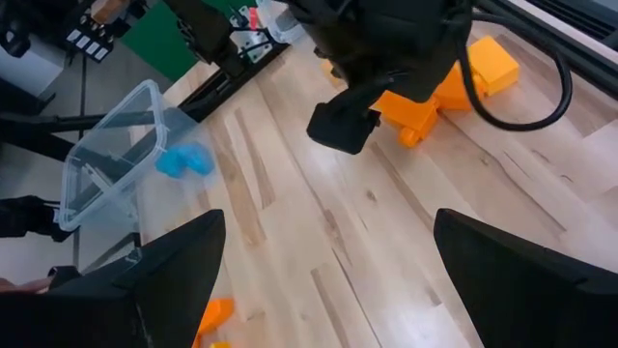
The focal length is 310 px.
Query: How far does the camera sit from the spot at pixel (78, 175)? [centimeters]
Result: It's about 60.4 centimeters away.
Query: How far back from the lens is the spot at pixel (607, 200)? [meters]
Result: About 0.307 meters from the camera.
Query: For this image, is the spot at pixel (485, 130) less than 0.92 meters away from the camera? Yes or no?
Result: yes
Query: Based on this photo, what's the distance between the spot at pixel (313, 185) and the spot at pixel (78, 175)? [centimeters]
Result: Close to 46.8 centimeters.
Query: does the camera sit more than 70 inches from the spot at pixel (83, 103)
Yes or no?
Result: yes
